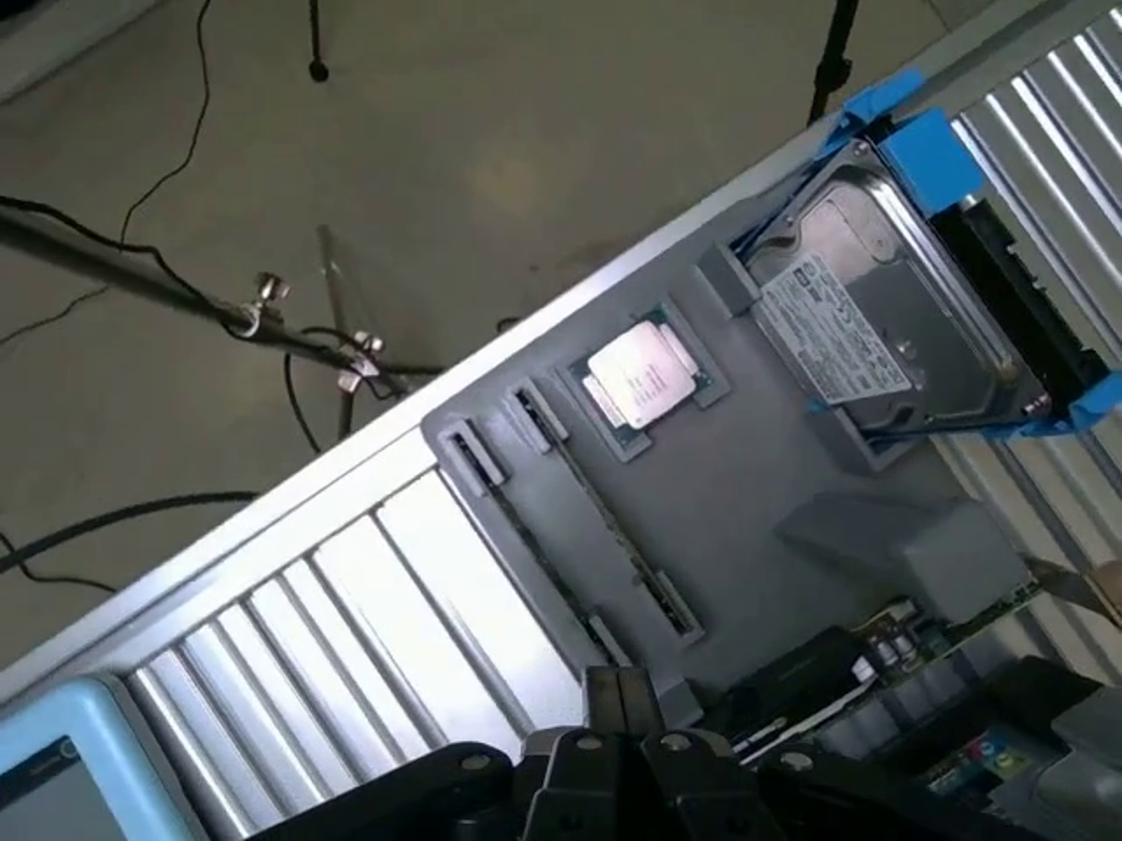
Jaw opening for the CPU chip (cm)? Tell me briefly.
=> It measures about 4.9 cm.
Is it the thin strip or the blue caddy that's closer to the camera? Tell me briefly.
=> That's the blue caddy.
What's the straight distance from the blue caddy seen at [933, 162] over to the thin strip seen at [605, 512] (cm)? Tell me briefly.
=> I get 19.3 cm.
